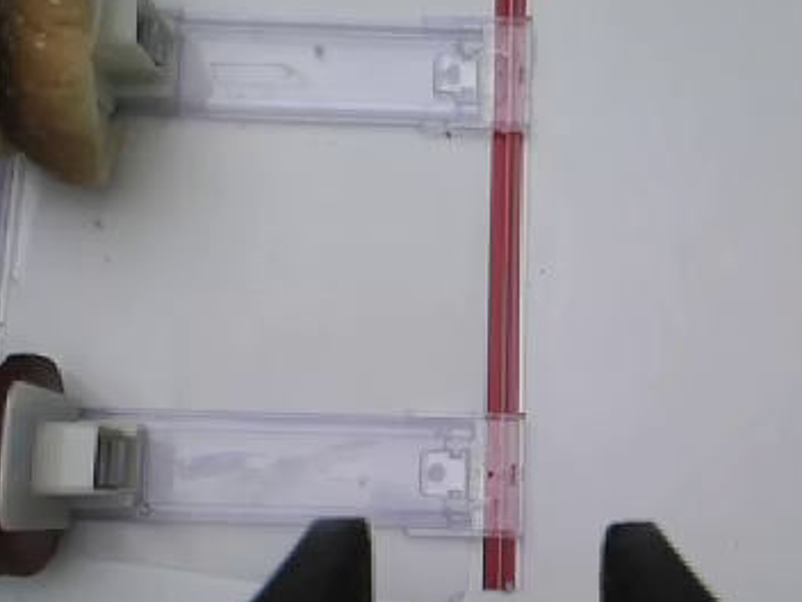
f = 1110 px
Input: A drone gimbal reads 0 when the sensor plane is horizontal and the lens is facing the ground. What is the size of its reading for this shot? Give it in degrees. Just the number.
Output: 10
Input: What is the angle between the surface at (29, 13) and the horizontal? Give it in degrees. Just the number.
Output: 18
